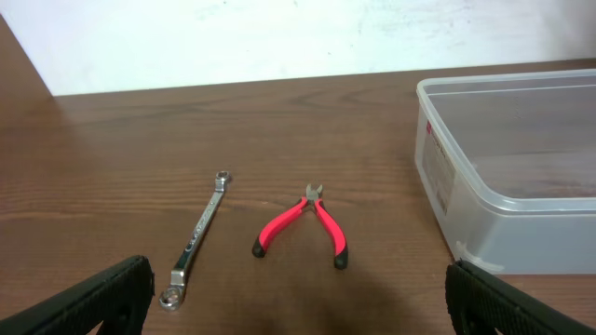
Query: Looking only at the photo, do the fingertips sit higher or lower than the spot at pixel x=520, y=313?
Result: higher
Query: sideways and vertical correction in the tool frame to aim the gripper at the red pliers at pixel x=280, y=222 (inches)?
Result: 0.7 left, 4.2 down
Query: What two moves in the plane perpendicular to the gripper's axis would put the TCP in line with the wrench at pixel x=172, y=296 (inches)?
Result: 4.2 left, 5.4 down
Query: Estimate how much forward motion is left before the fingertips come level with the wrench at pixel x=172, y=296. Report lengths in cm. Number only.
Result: 11.0
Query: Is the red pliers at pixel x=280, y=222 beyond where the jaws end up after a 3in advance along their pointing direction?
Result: yes
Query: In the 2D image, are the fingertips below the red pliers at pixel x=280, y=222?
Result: yes
